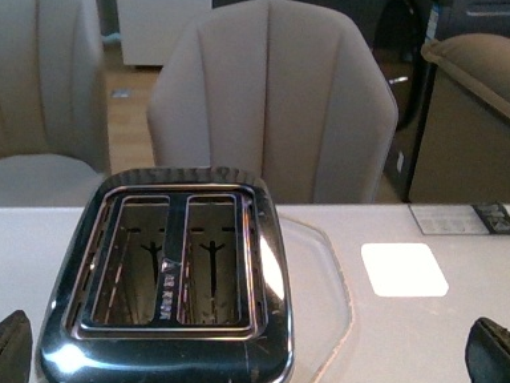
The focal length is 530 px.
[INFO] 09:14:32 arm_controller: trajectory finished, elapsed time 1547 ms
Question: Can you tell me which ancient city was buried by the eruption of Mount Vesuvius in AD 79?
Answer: Pompeii was buried by the eruption of Mount Vesuvius in AD 79.

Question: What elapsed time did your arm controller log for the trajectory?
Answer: 1547 ms

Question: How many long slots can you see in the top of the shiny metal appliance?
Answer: There are two slots in the top.

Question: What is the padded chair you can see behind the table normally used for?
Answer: Sitting on

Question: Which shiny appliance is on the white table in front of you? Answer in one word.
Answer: Toaster

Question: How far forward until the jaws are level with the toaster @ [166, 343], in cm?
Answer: roughly 14.3 cm

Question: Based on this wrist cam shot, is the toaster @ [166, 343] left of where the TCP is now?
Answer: yes

